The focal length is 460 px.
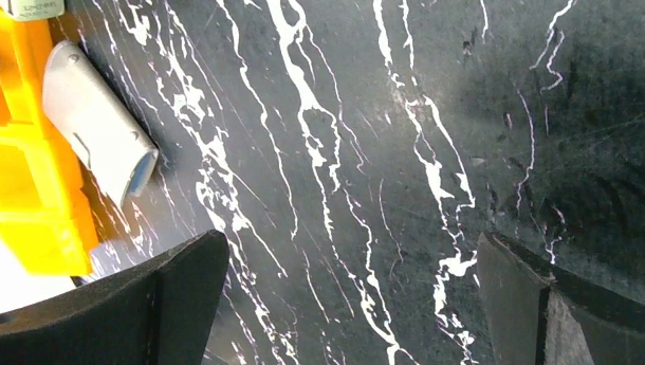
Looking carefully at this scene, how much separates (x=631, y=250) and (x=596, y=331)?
8.1 centimetres

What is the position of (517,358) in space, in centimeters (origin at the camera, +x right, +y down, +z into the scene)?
(4.6, 4.2, 10.4)

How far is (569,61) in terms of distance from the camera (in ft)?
0.391

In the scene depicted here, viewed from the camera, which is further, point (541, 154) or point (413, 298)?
point (413, 298)

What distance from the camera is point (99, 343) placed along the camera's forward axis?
0.271 feet

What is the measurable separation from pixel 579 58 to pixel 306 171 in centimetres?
14.0

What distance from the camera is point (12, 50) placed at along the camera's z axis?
0.357 meters

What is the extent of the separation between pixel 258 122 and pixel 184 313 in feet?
0.445

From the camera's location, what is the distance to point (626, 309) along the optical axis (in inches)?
2.94

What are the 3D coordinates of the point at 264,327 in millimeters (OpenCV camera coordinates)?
(-43, 112, 360)

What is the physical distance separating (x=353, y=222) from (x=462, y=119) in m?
0.086

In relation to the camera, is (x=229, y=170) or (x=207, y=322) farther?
(x=229, y=170)

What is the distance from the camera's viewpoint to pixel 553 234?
0.479ft

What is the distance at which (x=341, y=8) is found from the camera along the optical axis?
168mm

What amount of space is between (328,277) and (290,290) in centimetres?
5.0

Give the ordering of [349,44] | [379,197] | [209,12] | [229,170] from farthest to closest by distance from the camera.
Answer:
[229,170], [209,12], [379,197], [349,44]

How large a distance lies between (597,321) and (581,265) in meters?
0.086

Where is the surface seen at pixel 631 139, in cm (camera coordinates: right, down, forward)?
(8.4, -1.2, 11.6)

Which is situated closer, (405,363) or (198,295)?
(198,295)

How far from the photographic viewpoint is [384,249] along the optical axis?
0.700 ft

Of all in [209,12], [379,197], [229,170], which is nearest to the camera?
[379,197]

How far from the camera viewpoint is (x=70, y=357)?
0.075 m

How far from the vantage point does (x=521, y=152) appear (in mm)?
142
